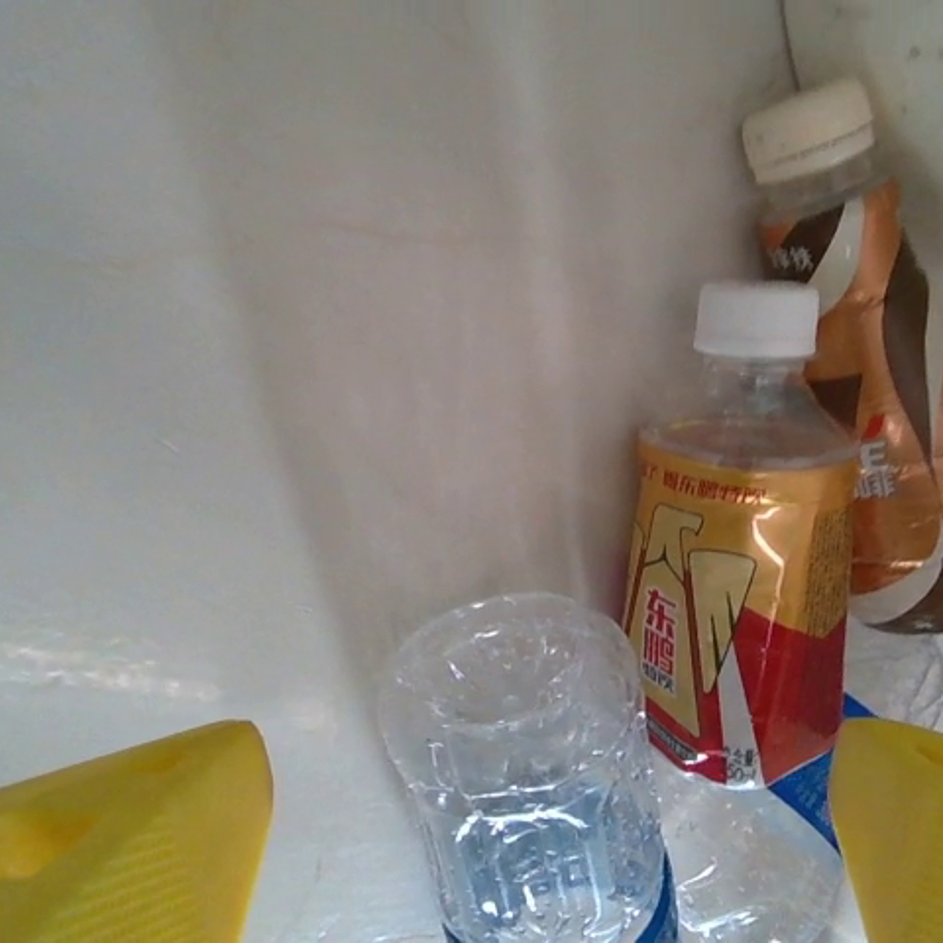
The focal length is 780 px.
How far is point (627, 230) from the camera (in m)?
0.206
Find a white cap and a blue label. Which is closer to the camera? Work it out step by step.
White cap: at (818, 128), depth: about 19.8 cm
Blue label: at (804, 786), depth: about 23.8 cm
Compare the depths: 19.8 < 23.8
Answer: white cap
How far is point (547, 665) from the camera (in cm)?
21.3
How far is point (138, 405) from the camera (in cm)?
15.3
